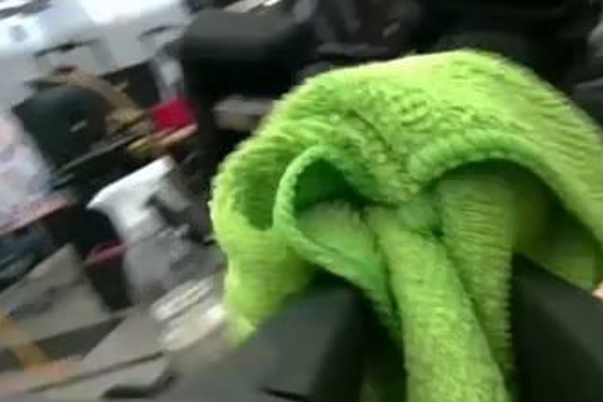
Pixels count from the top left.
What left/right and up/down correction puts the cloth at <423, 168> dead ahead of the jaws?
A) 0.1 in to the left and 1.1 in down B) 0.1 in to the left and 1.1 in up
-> B
